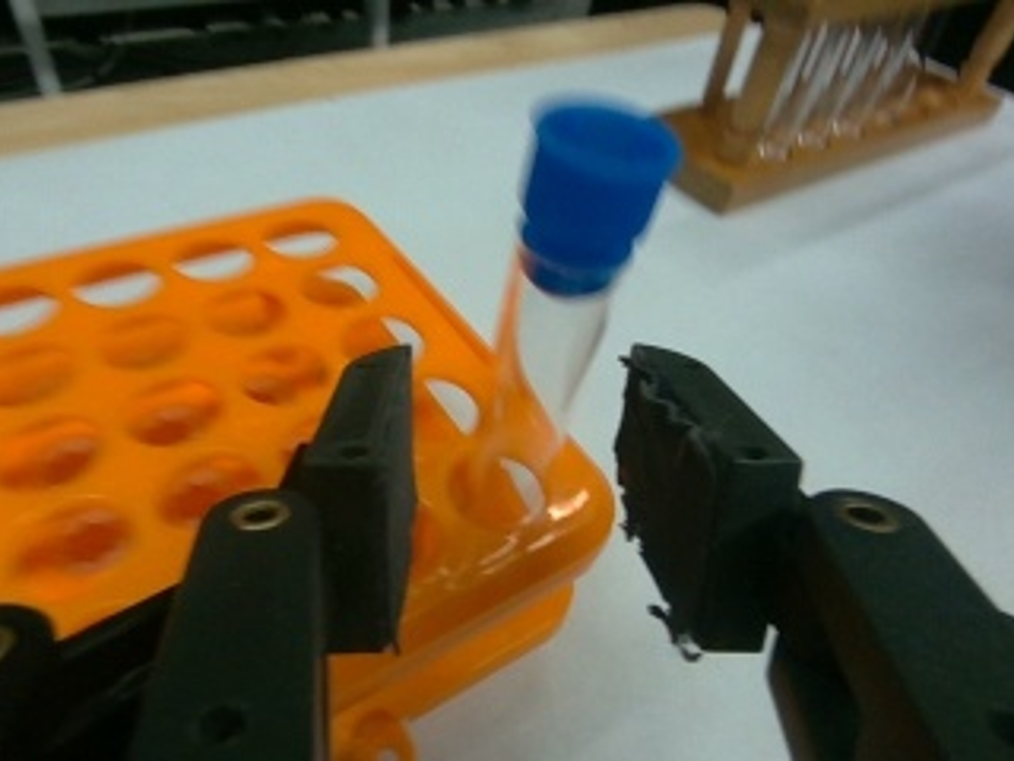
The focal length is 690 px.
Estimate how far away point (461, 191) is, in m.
0.291
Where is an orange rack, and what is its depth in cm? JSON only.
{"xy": [39, 404], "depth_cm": 13.0}
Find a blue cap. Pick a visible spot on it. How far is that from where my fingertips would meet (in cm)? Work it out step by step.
Where the fingertips would meet: pixel (515, 427), depth ≈ 11.4 cm
Blue cap: pixel (606, 150), depth ≈ 7.6 cm
Ahead = object depth - fingertip depth = 7.6 - 11.4 = -3.8 cm
Right of the fingertips ≈ 0.7 cm
Down from the fingertips ≈ -3.3 cm
Total distance = √(ahead² + right² + down²) = √((-3.8)² + 0.7² + (-3.3)²) = 5.1 cm
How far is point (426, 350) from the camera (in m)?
0.152
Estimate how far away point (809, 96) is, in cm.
29.9
